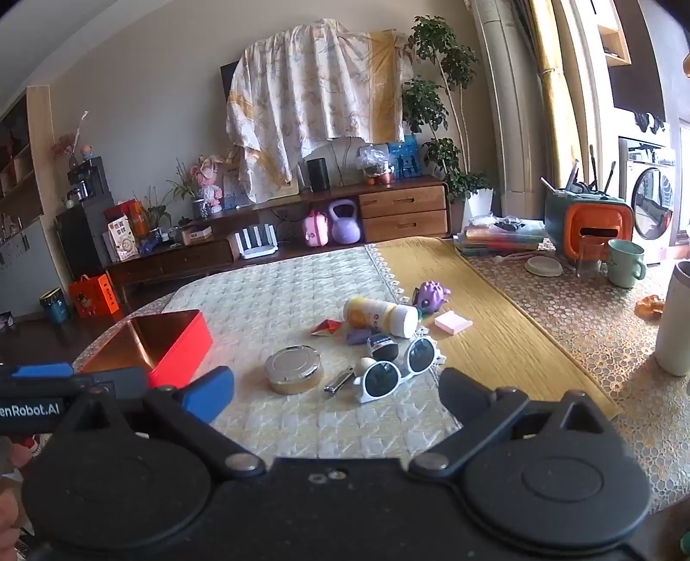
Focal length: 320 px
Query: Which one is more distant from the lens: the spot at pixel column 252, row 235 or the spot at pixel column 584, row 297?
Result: The spot at pixel column 252, row 235
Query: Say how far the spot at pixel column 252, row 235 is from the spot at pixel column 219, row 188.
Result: 0.4 metres
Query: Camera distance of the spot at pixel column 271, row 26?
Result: 1.6 metres
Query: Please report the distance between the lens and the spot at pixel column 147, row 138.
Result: 1.9 metres
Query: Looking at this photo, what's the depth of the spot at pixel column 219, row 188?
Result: 2.1 metres
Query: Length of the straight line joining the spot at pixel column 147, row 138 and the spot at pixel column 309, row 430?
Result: 2.5 metres
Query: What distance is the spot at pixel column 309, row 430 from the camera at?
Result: 0.3 metres
